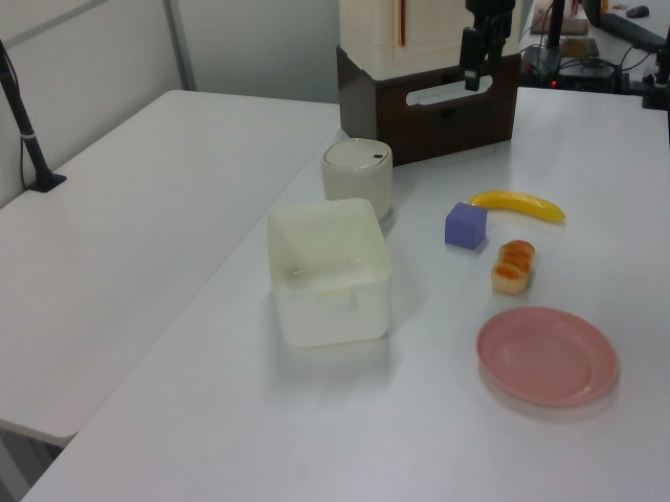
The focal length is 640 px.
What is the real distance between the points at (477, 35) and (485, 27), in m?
0.031
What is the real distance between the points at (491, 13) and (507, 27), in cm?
10.8
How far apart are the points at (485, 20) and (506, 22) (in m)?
0.102
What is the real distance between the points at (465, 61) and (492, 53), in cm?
11.4
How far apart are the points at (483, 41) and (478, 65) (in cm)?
3.7
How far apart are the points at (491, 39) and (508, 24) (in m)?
0.085
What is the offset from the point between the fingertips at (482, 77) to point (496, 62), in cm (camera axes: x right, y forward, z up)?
2.9, 1.7, 3.1
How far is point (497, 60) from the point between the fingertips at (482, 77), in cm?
4.7
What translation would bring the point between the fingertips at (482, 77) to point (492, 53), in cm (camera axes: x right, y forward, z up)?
2.0, 1.3, 4.4
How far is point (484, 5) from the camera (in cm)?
94.4
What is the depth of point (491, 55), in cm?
106.9
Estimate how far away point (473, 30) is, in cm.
94.6
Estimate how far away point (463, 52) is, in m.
0.967
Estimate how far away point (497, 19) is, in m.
0.993
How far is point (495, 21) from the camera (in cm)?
98.8
